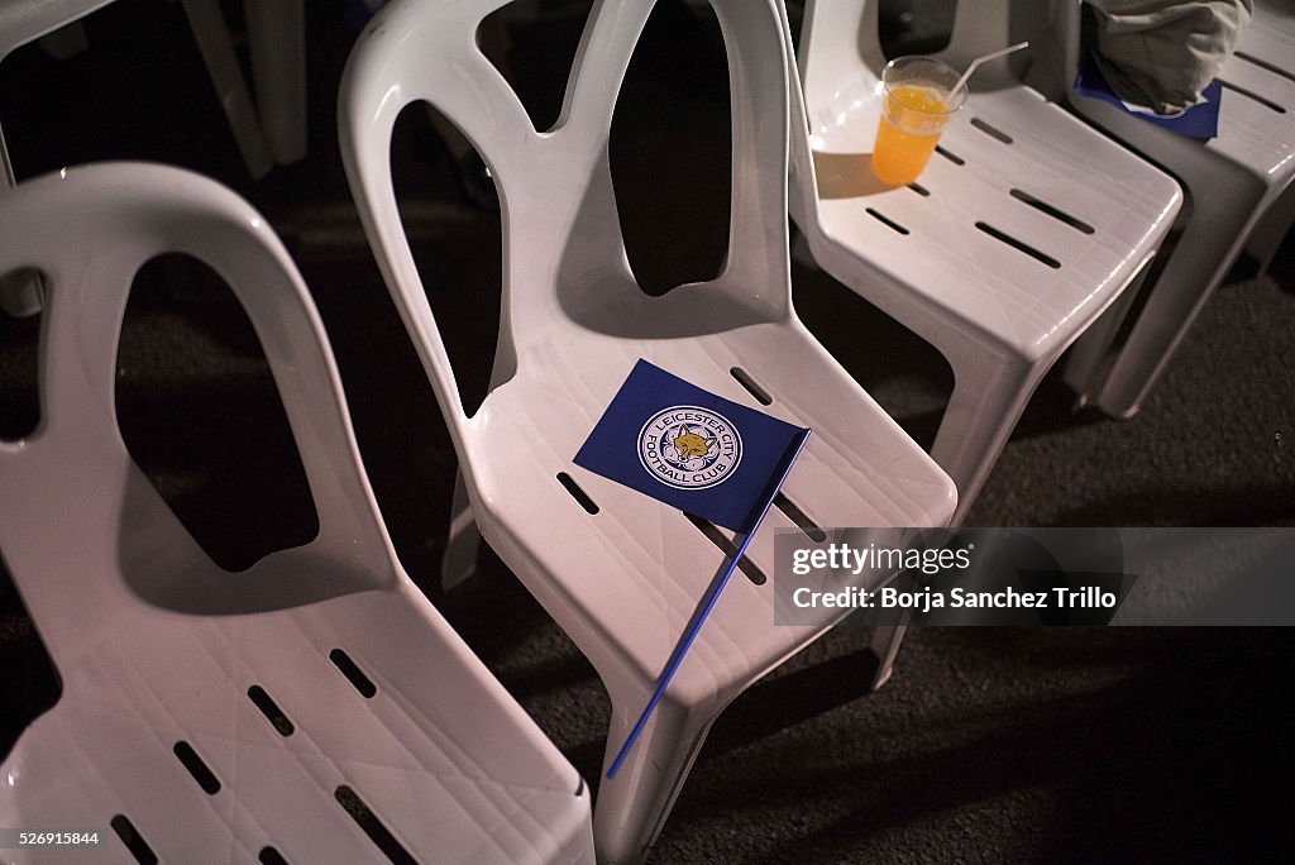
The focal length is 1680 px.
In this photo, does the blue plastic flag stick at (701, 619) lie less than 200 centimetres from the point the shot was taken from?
Yes.
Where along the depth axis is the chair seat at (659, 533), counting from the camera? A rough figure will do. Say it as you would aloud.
One hundred forty-eight centimetres.
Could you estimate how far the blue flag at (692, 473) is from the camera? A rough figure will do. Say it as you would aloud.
One hundred fifty-two centimetres.
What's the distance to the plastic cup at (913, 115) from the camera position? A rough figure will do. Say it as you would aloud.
One hundred seventy-one centimetres.
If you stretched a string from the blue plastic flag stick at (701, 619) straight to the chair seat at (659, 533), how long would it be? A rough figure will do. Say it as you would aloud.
Ten centimetres.
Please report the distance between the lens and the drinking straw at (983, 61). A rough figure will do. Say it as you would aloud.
One hundred eighty centimetres.
